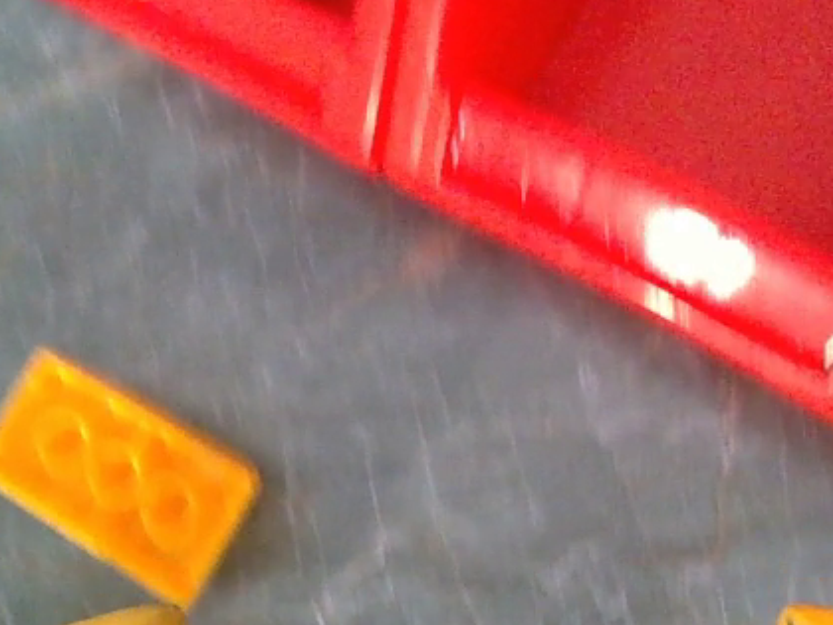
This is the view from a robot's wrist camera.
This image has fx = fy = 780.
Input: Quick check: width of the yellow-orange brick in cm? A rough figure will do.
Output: 4
